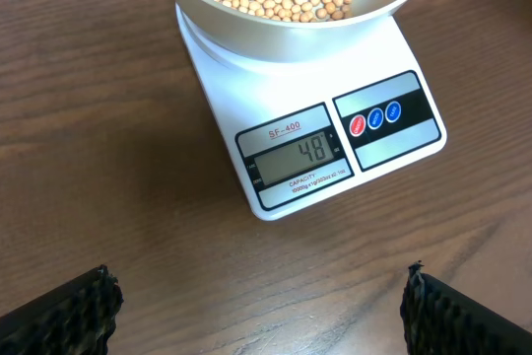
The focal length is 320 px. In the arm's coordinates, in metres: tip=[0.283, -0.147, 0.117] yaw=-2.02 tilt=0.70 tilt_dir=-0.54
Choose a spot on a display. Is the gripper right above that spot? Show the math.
Display: at (305, 153)
Where the gripper would land: (248, 271)
Gap right in the image ≈ 0.037 m
Gap up in the image ≈ 0.078 m
Image right, in the arm's axes = (cos(yaw), sin(yaw)) = (cos(-2.02), sin(-2.02)) = (-0.434, -0.901)
Image up, in the arm's axes = (-sin(yaw), cos(yaw)) = (0.901, -0.434)
Move = gap right × image right + gap up × image up = 0.037 × (-0.434, -0.901) + 0.078 × (0.901, -0.434) = (0.054, -0.067) m
Goal = tip + move = (0.283, -0.147) + (0.054, -0.067) = (0.337, -0.214) m
Distance to move = √(0.054² + (-0.067)²) = 0.086 m
Lined up (within 0.02 m)? 0.086 ≥ 0.02, so no
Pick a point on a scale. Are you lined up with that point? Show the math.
Scale: at (330, 119)
Where the gripper would land: (248, 271)
Gap right in the image ≈ 0.054 m
Gap up in the image ≈ 0.102 m
Image right, in the arm's axes = (cos(yaw), sin(yaw)) = (cos(-2.02), sin(-2.02)) = (-0.434, -0.901)
Image up, in the arm's axes = (-sin(yaw), cos(yaw)) = (0.901, -0.434)
Move = gap right × image right + gap up × image up = 0.054 × (-0.434, -0.901) + 0.102 × (0.901, -0.434) = (0.068, -0.093) m
Goal = tip + move = (0.283, -0.147) + (0.068, -0.093) = (0.351, -0.240) m
Distance to move = √(0.068² + (-0.093)²) = 0.115 m
Lined up (within 0.02 m)? 0.115 ≥ 0.02, so no
